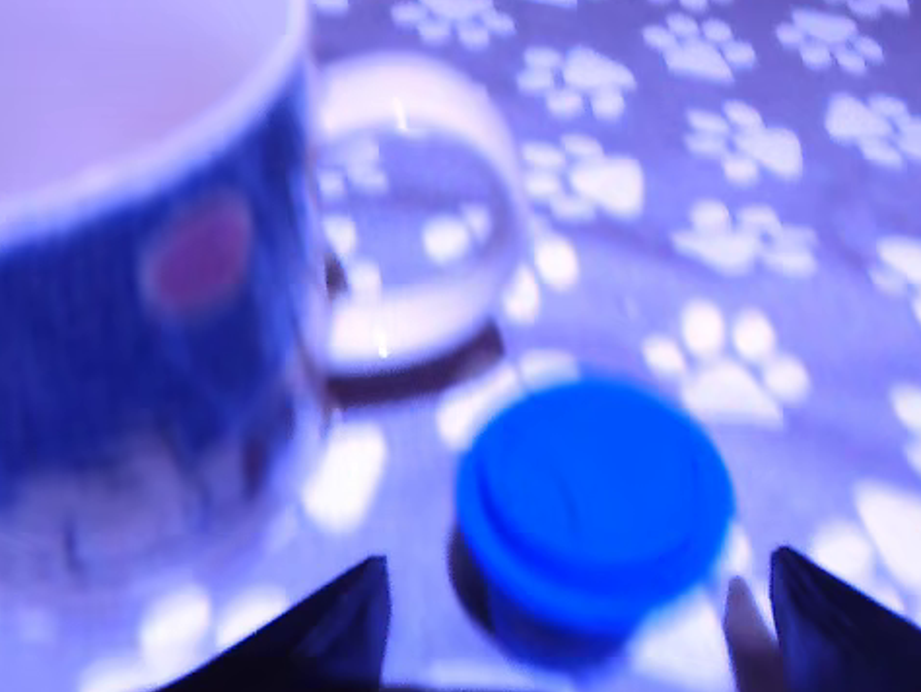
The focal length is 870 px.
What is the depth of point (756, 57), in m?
0.261
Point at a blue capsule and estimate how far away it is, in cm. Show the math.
Pixel: (593, 516)
Opposite edges: (472, 554), (725, 468)
Size in pixels = √((725 - 472)² + (554 - 468)²) = 267 px
Real size ≈ 3.5 cm
Depth = focal length × real size / size in pixels = 870 × 3.5 / 267 = 11.4 cm
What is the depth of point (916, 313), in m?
0.195
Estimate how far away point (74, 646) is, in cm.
13.1
